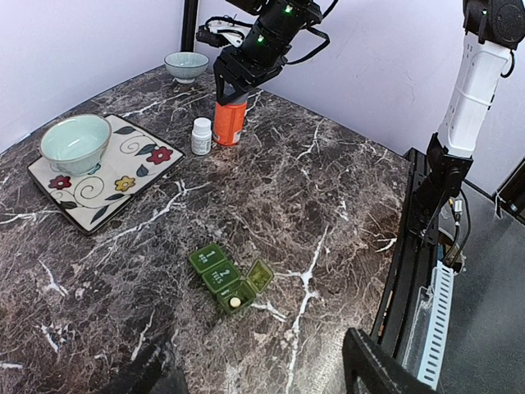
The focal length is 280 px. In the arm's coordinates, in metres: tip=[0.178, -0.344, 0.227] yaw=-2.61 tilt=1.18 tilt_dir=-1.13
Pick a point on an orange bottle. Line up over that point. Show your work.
Orange bottle: at (228, 122)
Where the gripper would land: (220, 389)
Offset right in the picture ≈ -0.018 m (as if seen from straight overhead; perspective puts the point's pixel right of the landing spot)
Offset up in the picture ≈ 0.391 m
Picture right, in the arm's axes = (cos(yaw), sin(yaw)) = (cos(-2.61), sin(-2.61)) = (-0.862, -0.507)
Picture up, in the arm's axes = (-sin(yaw), cos(yaw)) = (0.507, -0.862)
Move = offset right × picture right + offset up × picture up = -0.018 × (-0.862, -0.507) + 0.391 × (0.507, -0.862) = (0.214, -0.328) m
Target = tip + move = (0.178, -0.344) + (0.214, -0.328) = (0.392, -0.672) m
Length of the move = √(0.214² + (-0.328)²) = 0.392 m
Lined up to begin with (within 0.02 m)? 0.392 ≥ 0.02, so no
